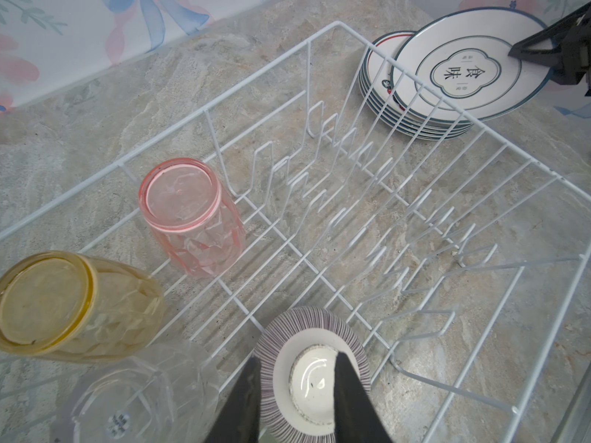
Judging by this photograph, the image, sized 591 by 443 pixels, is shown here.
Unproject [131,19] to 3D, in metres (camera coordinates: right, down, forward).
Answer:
(-0.255, -0.294, 0.391)

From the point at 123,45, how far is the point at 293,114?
0.969 feet

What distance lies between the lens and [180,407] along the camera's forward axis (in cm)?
15.6

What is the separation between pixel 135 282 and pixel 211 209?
95 millimetres

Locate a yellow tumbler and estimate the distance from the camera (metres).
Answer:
(66, 306), 0.158 metres

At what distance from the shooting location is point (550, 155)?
1.356ft

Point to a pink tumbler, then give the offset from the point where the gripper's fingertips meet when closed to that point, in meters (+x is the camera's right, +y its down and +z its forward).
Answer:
(189, 219), offset (-0.078, -0.054, 0.093)

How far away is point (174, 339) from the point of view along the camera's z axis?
25.5 cm

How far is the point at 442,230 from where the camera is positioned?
0.340 meters

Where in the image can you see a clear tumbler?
[136, 395]

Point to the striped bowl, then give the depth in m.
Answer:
(312, 375), 0.182 m

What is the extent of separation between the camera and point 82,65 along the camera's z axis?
1.255 ft

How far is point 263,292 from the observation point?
28.2cm

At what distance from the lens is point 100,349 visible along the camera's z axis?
0.599ft

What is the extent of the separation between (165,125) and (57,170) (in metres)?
0.141

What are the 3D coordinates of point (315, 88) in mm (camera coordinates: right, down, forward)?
(33, -205, 417)

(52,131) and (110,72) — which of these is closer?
(52,131)

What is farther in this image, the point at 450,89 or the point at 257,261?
the point at 450,89

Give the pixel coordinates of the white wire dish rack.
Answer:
(206, 111)

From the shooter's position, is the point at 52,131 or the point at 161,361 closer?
the point at 161,361

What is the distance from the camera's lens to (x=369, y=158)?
374 mm

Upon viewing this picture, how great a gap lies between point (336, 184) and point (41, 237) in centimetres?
36.2
